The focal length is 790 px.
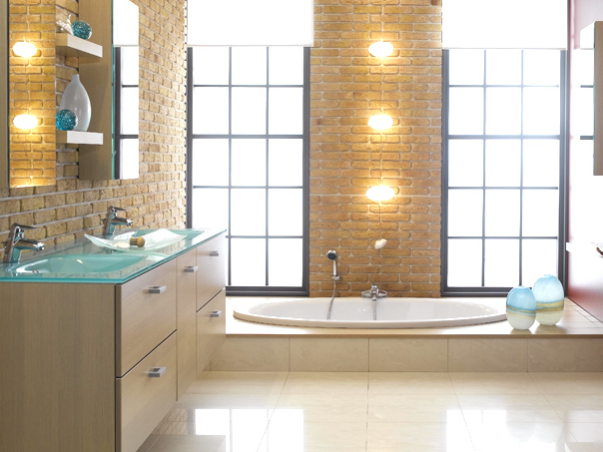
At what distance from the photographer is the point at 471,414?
13.9 feet

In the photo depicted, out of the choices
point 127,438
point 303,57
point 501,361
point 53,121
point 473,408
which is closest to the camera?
point 127,438

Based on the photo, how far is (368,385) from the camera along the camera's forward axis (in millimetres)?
4859

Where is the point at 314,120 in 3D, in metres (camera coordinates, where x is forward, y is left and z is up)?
(6.33, -0.11, 0.84)

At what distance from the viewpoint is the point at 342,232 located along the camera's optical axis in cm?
639

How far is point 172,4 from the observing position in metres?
5.92

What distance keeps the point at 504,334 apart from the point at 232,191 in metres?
2.61

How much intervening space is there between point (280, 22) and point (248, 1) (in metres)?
0.30

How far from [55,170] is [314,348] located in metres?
2.27

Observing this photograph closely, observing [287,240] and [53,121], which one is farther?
[287,240]

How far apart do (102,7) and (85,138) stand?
0.73 metres

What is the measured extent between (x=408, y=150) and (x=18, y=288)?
160 inches

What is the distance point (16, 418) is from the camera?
111 inches

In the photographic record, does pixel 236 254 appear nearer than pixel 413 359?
No

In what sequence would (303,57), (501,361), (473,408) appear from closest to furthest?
(473,408) < (501,361) < (303,57)

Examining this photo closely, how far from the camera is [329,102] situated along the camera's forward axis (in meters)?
6.33

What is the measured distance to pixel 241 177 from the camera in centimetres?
661

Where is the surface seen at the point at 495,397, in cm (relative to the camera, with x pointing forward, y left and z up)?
(456, -112, -99)

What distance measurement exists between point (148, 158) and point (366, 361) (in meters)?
1.98

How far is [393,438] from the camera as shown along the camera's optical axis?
3899 millimetres

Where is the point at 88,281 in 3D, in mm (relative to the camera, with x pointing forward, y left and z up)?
(2802, 747, -196)

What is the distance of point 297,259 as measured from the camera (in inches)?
262

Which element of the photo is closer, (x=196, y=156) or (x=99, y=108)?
(x=99, y=108)
